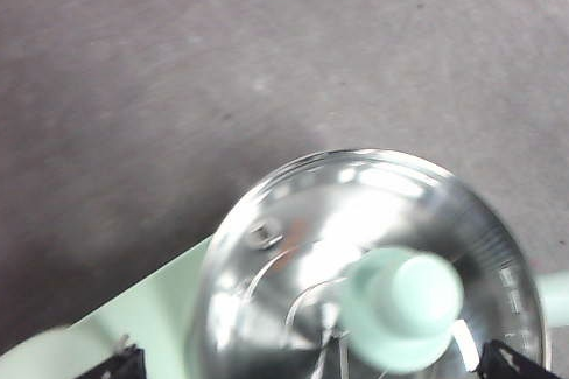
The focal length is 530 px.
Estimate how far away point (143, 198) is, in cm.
36.6
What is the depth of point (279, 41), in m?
0.443
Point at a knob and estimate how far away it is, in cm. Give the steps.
Pixel: (401, 306)
Edges: (377, 368), (414, 251)
Size in the image = sqrt((414 - 377)^2 + (368 - 251)^2) = 123 px
Physical size ≈ 4.7 cm
Distance = focal length * physical size / size in the image = 530 * 4.7 / 123 = 20.3 cm
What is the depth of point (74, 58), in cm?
39.0
